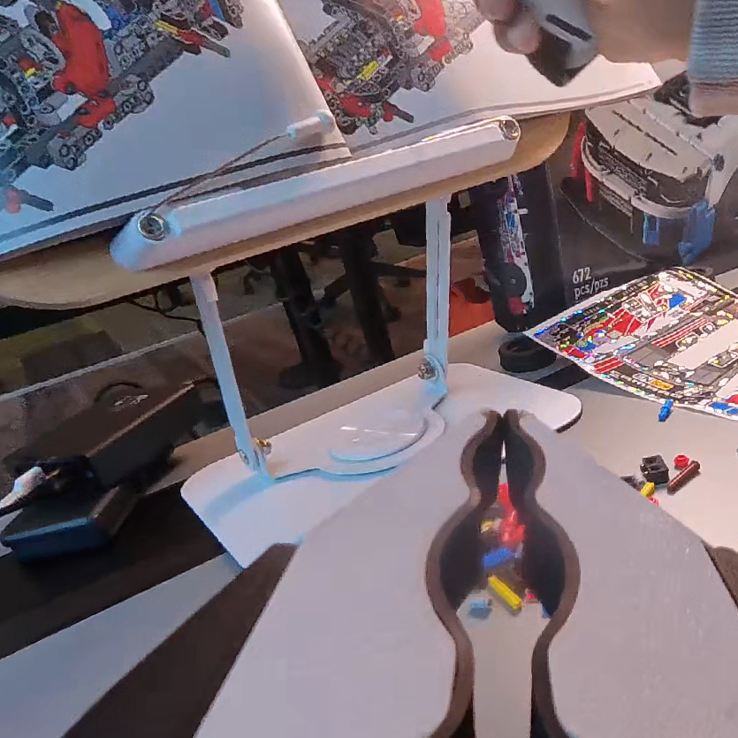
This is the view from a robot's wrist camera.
camera to the spot at pixel [357, 621] distance pls
Use cm. Leave out the unit.
8.2
Can you tell me which is farther away, the spot at pixel [132, 210] or the spot at pixel [399, 427]?
spot at pixel [399, 427]
I'd like the distance from the camera to the spot at pixel [536, 284]. Use cm. Leave out the unit.
57.5
Along the viewing direction, how far away is the spot at pixel [72, 61] in cm? Leave out the unit.
32.3
